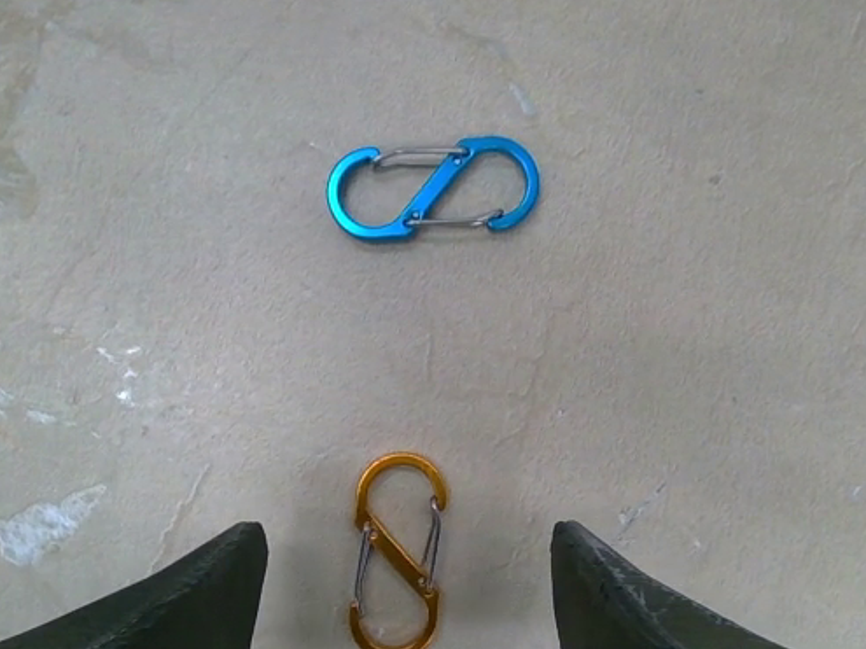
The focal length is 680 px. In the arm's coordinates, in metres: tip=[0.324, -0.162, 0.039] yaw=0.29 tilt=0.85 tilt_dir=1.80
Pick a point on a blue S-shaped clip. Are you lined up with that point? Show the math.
Blue S-shaped clip: pixel (448, 160)
Spot straight below the gripper: (404, 524)
Offset right in the image ≈ 0.010 m
Offset up in the image ≈ 0.090 m
Image right, in the arm's axes = (cos(yaw), sin(yaw)) = (cos(0.29), sin(0.29)) = (0.958, 0.286)
Image up, in the arm's axes = (-sin(yaw), cos(yaw)) = (-0.286, 0.958)
Move = offset right * image right + offset up * image up = 0.010 * (0.958, 0.286) + 0.090 * (-0.286, 0.958) = (-0.016, 0.089) m
Target = tip + move = (0.324, -0.162) + (-0.016, 0.089) = (0.308, -0.073) m
Length of the move = sqrt((-0.016)^2 + 0.089^2) = 0.090 m
Lined up (within 0.02 m)? 0.090 >= 0.02, so no
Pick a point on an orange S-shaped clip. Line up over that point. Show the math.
Orange S-shaped clip: pixel (419, 576)
Spot straight below the gripper: (404, 524)
Offset right in the image ≈ 0.004 m
Offset up in the image ≈ -0.013 m
Image right, in the arm's axes = (cos(yaw), sin(yaw)) = (cos(0.29), sin(0.29)) = (0.958, 0.286)
Image up, in the arm's axes = (-sin(yaw), cos(yaw)) = (-0.286, 0.958)
Move = offset right * image right + offset up * image up = 0.004 * (0.958, 0.286) + (-0.013) * (-0.286, 0.958) = (0.008, -0.011) m
Target = tip + move = (0.324, -0.162) + (0.008, -0.011) = (0.332, -0.173) m
Length of the move = sqrt(0.008^2 + (-0.011)^2) = 0.014 m
Lined up to begin with (within 0.02 m)? 0.014 < 0.02, so yes
